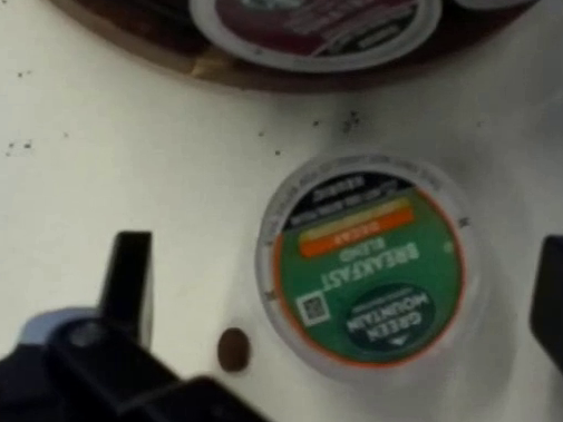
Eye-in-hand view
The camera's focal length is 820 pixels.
1. Starting from the middle of the photo, should the arm slide right or left to touch the green pod?
(a) left (b) right
(b)
2. Trading the positions of the loose bean and the green pod, which of them, the loose bean or the green pod, moves to the right?
(a) the green pod (b) the loose bean
(b)
